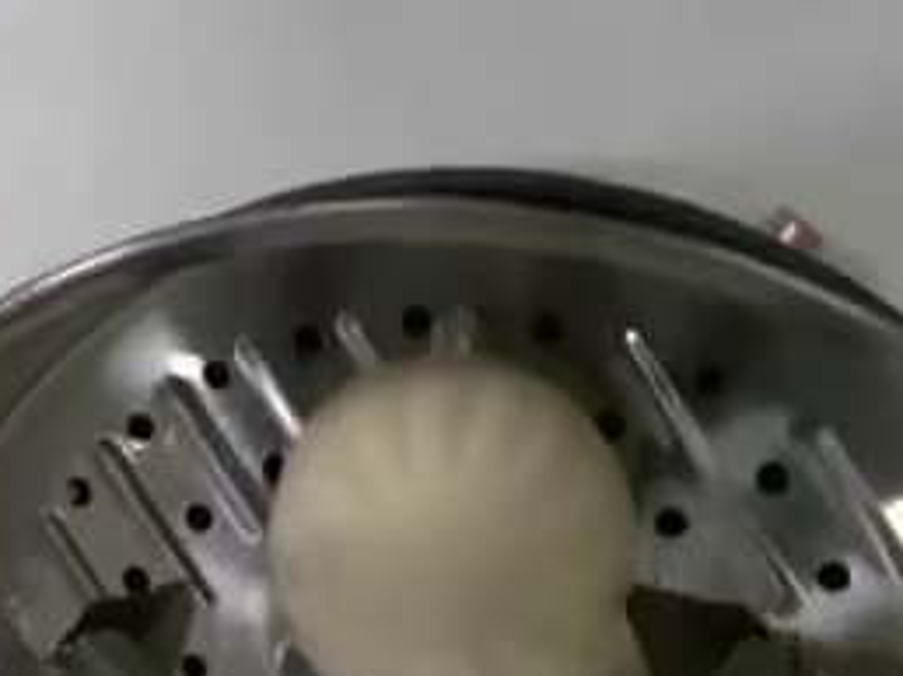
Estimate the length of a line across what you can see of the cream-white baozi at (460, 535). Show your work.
Physical span ≈ 7.7 cm
Edge pixels: (271, 535), (638, 535)
Span in the image = 638 − 271 = 367 px
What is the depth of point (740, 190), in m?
0.375
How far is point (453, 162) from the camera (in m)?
0.391
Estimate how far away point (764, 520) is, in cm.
24.6
